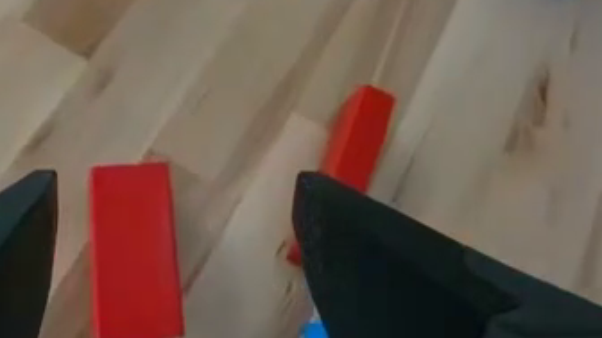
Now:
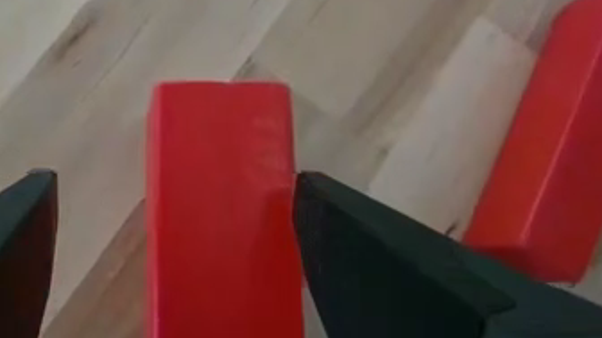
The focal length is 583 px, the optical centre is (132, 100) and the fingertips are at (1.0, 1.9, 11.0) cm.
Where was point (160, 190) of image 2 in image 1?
[96, 234]
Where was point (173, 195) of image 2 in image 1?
[104, 237]
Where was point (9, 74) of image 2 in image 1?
out of view
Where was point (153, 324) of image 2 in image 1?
[94, 315]
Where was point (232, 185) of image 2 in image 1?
[138, 229]
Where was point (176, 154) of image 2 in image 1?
[105, 210]
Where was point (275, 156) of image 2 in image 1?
[161, 208]
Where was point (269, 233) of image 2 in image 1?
[161, 257]
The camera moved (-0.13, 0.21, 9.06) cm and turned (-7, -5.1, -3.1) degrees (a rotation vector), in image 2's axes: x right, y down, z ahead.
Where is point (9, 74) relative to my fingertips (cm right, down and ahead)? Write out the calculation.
Same point in image 1: out of view, so can't triangulate
Depth ≈ 15.4 cm
Right of the camera = (x - centre x) × depth / focal length = (9 - 132) × 15.4 / 583 = -3.2 cm
Down from the camera = (y - centre y) × depth / focal length = (74 - 100) × 15.4 / 583 = -0.7 cm
Offset = (right, down, depth) - fingertips = (-3.2, -0.7, 15.4) - (1.0, 1.9, 11.0) = (-4.2, -2.6, 4.4) cm
Between the fingers? no
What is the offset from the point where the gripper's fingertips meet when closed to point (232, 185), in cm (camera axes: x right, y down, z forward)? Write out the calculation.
Same point in image 1: (138, 229)
Lens distortion: small
Without the rotation = (138, 229) rotated by (7, 5.1, 3.1) degrees = (185, 158)
Disparity in x = 185 - 232 = -47 px
Pixels from centre = 185 - 132 = 53 px
Depth = (focal length × move right - pixels from centre × move ahead) / disparity = (583 × (-0.13) - 53 × 9.06) / (-47) = (-75.79 - 480.18) / (-47) = -555.97 / (-47) = 11.8 cm
Right of the camera = (x - centre x) × depth / focal length = (232 - 132) × 11.8 / 583 = 2.0 cm
Down from the camera = (y - centre y) × depth / focal length = (185 - 100) × 11.8 / 583 = 1.7 cm
Offset = (right, down, depth) - fingertips = (2.0, 1.7, 11.8) - (1.0, 1.9, 11.0) = (1.0, -0.2, 0.8) cm
Between the fingers? maybe
